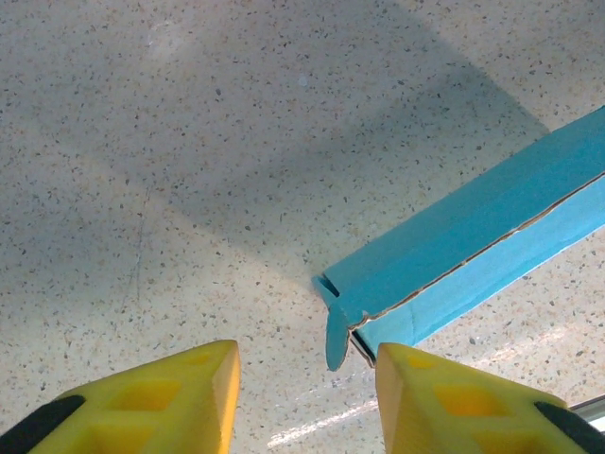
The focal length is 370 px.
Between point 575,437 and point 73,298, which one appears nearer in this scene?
point 575,437

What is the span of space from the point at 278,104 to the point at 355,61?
0.219ft

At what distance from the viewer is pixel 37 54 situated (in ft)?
0.93

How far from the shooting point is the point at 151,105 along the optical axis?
0.28 metres

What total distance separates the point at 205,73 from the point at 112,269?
0.528 feet

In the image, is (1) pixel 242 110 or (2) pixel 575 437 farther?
(1) pixel 242 110

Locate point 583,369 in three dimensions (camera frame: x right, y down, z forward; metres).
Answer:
(0.192, 0.097, 0.248)

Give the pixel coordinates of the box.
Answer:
(473, 251)

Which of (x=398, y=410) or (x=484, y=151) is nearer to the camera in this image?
(x=398, y=410)

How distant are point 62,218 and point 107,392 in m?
0.25

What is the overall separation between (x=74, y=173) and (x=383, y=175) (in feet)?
0.75

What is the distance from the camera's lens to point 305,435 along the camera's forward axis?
25.1 cm

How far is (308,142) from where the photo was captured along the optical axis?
0.27 meters

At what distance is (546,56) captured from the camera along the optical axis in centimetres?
27.0

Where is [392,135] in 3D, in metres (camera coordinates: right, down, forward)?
(0.066, -0.066, 0.269)

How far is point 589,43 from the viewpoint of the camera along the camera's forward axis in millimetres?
270

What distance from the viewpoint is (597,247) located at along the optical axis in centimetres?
25.5

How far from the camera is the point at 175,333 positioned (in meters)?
0.26
